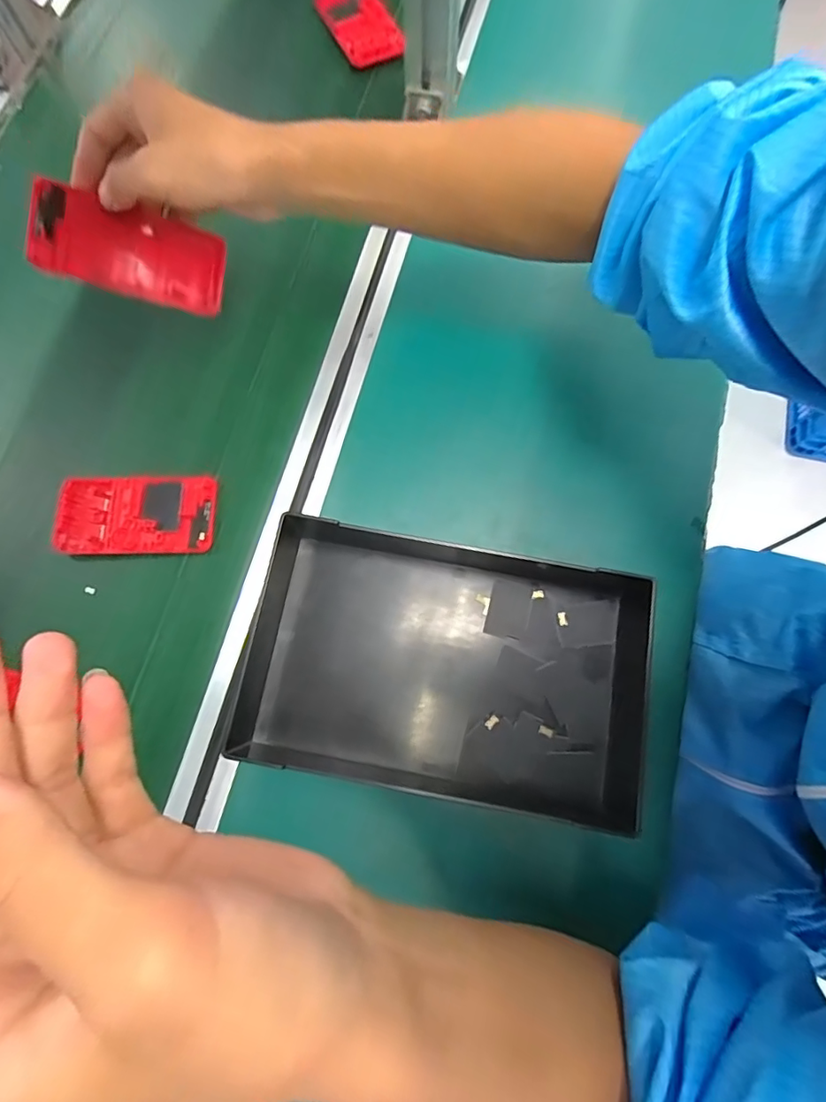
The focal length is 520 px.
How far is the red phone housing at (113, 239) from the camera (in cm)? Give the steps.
Endpoints: (28, 220), (223, 279)
Physical span ≈ 14.6 cm
Apparent span = √((223 − 28)² + (279 − 220)²) = 204 px
Distance = focal length × physical span ÷ apparent span = 520 × 14.6 ÷ 204 = 37.2 cm
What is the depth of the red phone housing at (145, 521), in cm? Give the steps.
Endpoints: (55, 517), (215, 514)
Physical span ≈ 12.7 cm
Apparent span = √((215 − 55)² + (517 − 514)²) = 160 px
Distance = focal length × physical span ÷ apparent span = 520 × 12.7 ÷ 160 = 41.3 cm
